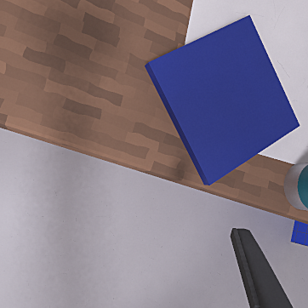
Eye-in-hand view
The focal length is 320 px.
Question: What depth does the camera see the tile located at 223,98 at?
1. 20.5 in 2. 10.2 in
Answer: 2

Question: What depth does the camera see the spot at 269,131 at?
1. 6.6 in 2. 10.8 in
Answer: 2

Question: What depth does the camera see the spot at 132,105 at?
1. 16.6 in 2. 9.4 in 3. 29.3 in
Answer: 2

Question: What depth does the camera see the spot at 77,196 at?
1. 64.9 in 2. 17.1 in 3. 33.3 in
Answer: 3

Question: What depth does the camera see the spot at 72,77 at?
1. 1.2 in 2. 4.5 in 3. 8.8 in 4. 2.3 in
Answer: 3

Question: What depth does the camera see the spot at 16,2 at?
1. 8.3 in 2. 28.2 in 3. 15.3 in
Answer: 1

